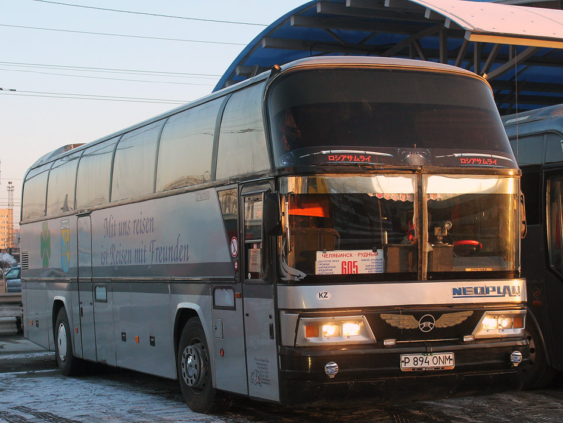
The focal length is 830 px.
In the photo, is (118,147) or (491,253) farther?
(118,147)

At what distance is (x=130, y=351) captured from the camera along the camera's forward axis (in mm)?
10985

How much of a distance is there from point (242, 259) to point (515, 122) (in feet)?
15.7

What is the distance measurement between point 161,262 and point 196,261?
1.05 metres

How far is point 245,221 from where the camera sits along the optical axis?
7879mm

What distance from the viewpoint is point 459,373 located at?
23.8 feet

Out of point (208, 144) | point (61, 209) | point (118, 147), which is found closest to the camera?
point (208, 144)

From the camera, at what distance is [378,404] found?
7176 millimetres

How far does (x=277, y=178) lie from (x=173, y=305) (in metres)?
3.02

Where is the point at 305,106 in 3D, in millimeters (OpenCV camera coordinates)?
(217, -929, 7368)

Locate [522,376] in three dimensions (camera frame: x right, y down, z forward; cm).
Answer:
(220, 151, 755)

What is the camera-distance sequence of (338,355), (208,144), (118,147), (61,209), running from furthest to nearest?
(61,209) → (118,147) → (208,144) → (338,355)

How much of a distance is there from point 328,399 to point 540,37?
10277mm

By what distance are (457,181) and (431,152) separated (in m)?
0.35

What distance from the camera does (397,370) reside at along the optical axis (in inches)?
278

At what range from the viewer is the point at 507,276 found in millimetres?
7542

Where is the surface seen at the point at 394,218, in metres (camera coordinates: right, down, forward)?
(0.98, 0.06, 7.18)

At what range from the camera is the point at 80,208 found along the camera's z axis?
12.9m

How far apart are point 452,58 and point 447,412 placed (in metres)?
16.2

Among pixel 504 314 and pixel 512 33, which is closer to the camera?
pixel 504 314

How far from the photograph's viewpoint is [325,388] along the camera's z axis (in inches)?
273

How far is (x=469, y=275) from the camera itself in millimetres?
7416

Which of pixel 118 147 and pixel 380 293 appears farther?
pixel 118 147
